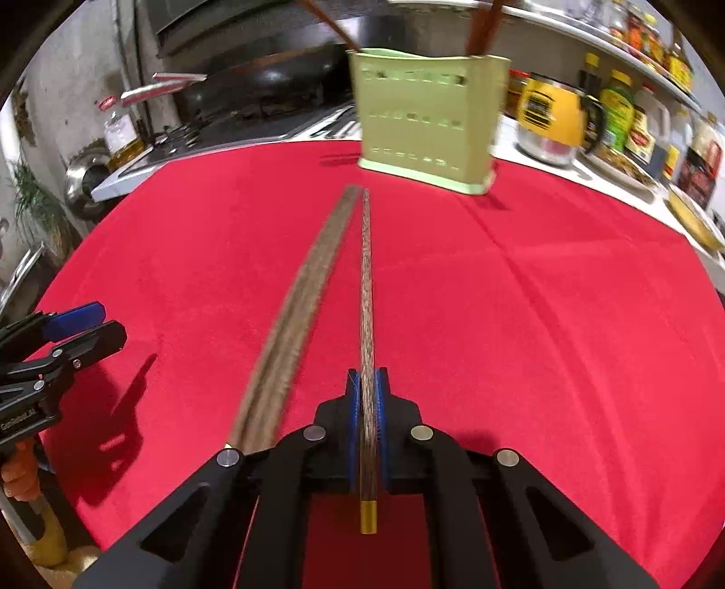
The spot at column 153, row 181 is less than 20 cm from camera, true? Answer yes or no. no
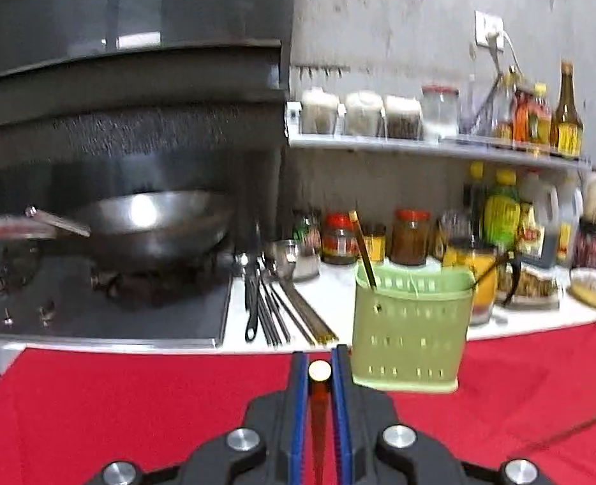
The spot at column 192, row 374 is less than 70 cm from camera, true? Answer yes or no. yes
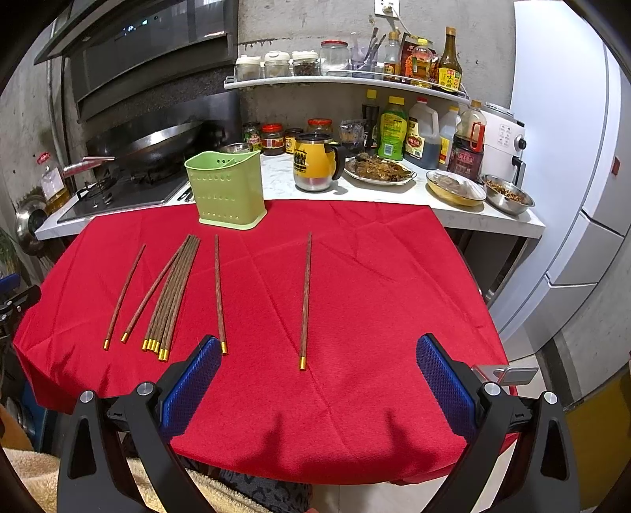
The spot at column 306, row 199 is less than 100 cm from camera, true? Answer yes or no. yes
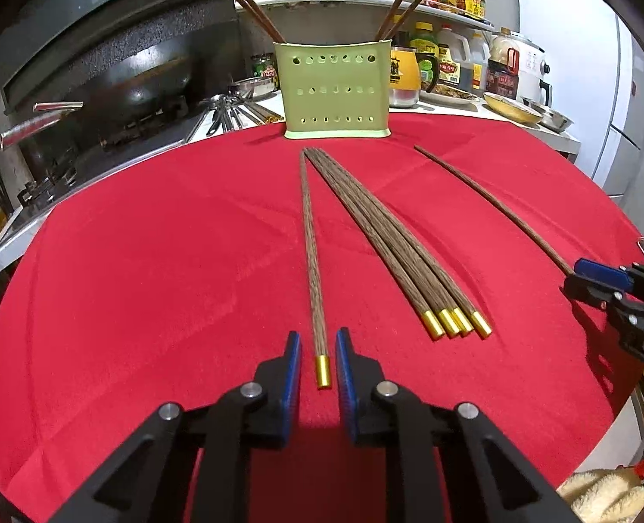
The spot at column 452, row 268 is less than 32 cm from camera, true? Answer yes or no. yes
